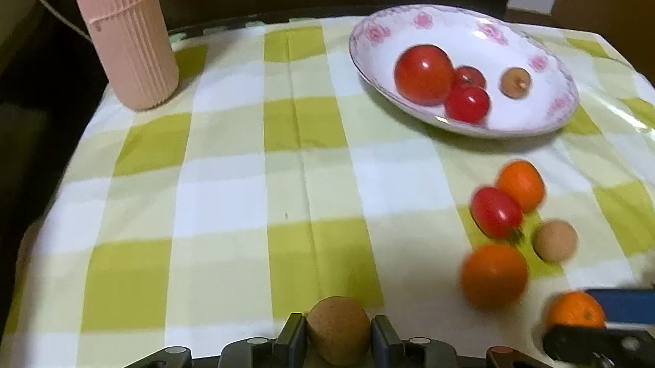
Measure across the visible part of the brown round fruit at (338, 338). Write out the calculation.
Physical size ~ 2.9 cm
Opposite edges: (338, 296), (338, 366)
Apparent size = 366 - 296 = 70 px
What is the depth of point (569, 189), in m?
0.229
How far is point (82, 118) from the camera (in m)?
0.295
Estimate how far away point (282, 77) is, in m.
0.286
